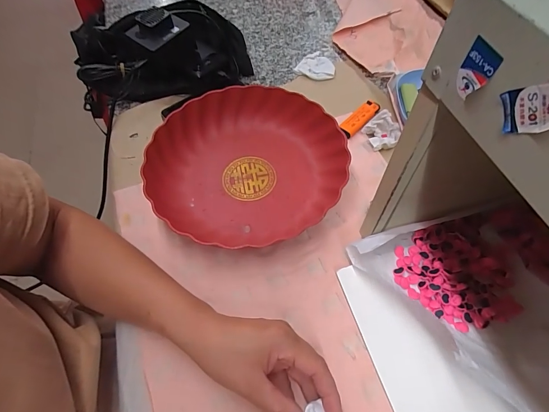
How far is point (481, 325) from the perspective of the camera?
311 millimetres

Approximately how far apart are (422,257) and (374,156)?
159 mm

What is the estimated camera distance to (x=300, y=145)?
46.8 cm

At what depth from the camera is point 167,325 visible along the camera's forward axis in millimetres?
290

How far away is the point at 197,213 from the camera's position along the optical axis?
0.41 m

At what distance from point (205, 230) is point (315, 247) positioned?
13.4 centimetres

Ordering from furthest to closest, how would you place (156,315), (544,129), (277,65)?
(277,65) → (156,315) → (544,129)

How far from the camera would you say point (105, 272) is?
32.0 cm

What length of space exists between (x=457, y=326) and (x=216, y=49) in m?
0.54

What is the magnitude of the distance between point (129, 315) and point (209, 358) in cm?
9.9

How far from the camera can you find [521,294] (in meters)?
0.33

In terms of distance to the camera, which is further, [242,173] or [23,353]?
[242,173]

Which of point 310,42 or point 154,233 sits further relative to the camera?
point 310,42

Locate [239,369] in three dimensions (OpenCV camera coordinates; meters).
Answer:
(-0.028, 0.133, 0.265)

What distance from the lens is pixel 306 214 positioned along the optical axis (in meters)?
0.40

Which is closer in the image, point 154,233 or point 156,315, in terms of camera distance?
point 156,315

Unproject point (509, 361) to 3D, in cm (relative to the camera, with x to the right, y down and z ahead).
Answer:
(21.7, 14.3, 29.9)

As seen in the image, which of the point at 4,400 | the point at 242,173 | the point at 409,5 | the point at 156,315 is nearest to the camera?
the point at 4,400

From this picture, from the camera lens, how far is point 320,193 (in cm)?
41.1

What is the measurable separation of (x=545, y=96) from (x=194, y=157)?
393mm

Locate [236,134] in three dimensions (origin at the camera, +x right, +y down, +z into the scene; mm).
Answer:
(-56, -105, 480)

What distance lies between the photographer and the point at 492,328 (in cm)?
31.6

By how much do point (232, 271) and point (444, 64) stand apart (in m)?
0.28
